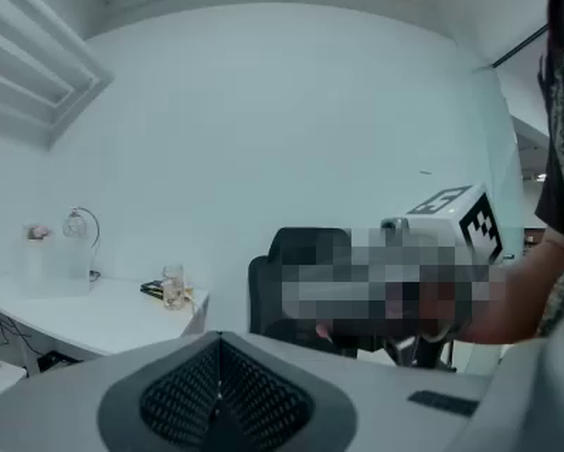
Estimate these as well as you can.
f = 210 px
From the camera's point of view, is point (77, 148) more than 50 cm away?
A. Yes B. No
A

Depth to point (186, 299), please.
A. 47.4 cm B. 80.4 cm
B

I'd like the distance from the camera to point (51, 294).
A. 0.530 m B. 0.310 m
A

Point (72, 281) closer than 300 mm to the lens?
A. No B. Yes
A

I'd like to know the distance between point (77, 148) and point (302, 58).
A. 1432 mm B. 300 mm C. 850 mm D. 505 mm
A

